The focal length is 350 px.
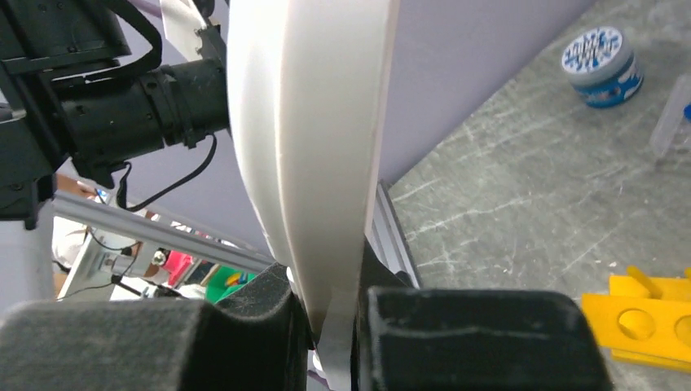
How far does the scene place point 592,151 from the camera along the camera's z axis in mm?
413

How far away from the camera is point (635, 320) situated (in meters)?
0.26

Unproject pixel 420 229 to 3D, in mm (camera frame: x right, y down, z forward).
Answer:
(110, 56, 564)

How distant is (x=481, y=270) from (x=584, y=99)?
246mm

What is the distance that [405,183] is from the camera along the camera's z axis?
0.63m

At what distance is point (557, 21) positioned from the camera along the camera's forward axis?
52.0cm

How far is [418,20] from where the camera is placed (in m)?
0.49

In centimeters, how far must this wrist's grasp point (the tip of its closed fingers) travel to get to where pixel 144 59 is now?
20.0

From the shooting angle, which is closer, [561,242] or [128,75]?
[128,75]

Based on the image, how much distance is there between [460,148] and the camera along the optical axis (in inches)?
22.41

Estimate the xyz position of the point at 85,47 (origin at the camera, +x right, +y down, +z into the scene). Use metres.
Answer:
(-0.163, -0.089, 0.214)

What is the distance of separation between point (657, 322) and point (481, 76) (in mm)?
422

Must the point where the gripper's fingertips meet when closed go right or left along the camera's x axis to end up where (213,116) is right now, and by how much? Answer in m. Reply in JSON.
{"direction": "left", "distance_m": 0.098}

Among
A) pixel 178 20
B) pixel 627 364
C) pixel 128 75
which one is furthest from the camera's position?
pixel 627 364

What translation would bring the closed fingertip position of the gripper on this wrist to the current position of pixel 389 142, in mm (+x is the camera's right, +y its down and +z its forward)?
(71, -109, 471)

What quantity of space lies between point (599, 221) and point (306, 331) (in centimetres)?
40.0

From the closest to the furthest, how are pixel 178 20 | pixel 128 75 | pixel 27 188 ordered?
pixel 27 188
pixel 128 75
pixel 178 20

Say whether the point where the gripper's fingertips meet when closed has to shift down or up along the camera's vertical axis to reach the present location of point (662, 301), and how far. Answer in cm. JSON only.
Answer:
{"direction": "down", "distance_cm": 5.7}

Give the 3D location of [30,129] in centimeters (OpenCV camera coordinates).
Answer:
(-18.9, -3.8, 20.6)

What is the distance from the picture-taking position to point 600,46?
38.2 centimetres

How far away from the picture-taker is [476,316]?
34mm

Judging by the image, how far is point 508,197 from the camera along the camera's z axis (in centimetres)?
47.0

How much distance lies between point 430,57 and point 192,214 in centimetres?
48.9

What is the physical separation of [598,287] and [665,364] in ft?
0.26

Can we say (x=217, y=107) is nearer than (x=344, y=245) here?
No

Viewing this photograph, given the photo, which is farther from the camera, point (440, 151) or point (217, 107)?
point (440, 151)

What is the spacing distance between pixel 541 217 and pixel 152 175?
577 mm
